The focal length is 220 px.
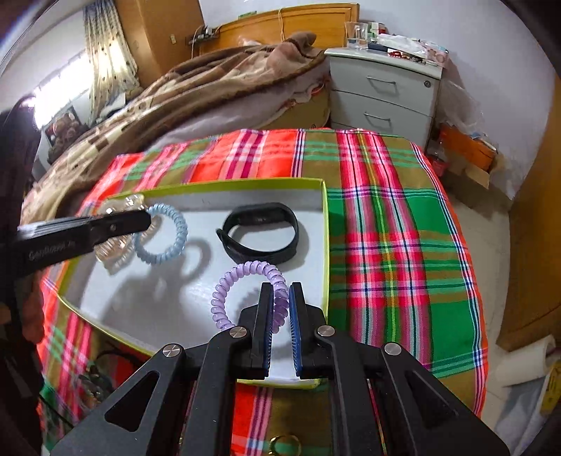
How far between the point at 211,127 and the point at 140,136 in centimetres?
19.2

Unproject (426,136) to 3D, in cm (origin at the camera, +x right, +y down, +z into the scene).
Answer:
(50.4, -33.7, 55.4)

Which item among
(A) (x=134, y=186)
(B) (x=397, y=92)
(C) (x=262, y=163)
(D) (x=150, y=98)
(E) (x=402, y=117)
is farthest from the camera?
(D) (x=150, y=98)

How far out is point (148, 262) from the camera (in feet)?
0.484

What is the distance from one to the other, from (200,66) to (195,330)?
1433mm

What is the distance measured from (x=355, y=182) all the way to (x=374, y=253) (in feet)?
0.276

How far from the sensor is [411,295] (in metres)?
0.135

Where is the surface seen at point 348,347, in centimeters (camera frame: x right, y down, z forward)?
(2.5, 4.0, 6.7)

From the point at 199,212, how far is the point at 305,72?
0.662 m

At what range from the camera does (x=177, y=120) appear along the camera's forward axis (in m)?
0.447

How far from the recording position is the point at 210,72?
2.525 feet

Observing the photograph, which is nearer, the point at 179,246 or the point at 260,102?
the point at 179,246

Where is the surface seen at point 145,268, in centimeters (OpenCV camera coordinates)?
(-13.1, 3.2, 18.2)

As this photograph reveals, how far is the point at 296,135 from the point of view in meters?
0.268

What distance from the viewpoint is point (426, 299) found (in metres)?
0.130

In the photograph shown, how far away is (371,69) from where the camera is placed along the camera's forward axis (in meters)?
0.503

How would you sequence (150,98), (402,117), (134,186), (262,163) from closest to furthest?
(262,163)
(134,186)
(402,117)
(150,98)

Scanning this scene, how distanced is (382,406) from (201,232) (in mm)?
193

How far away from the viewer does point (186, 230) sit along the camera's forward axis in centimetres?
16.3

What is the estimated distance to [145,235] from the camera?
0.208 meters

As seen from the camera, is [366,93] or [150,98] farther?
[150,98]

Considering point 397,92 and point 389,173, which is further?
point 397,92

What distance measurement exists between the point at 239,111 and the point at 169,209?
465mm
